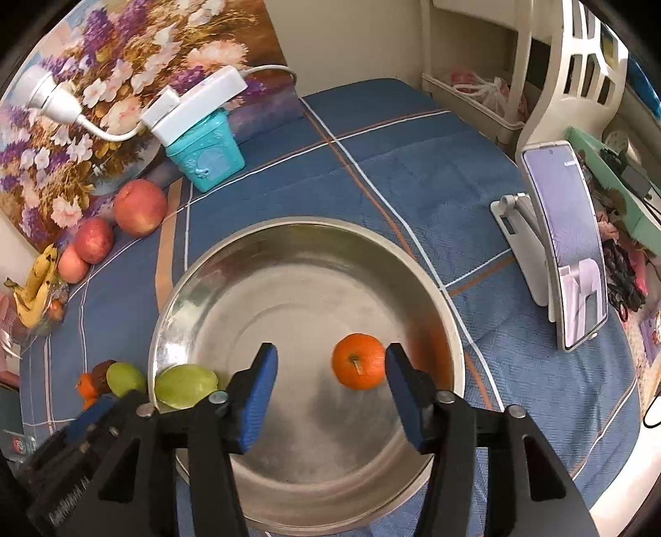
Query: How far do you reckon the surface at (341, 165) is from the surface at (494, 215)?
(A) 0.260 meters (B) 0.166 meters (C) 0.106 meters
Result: B
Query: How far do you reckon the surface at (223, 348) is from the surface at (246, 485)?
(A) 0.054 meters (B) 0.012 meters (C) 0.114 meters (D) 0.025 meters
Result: C
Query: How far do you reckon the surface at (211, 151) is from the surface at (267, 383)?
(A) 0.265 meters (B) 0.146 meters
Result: A
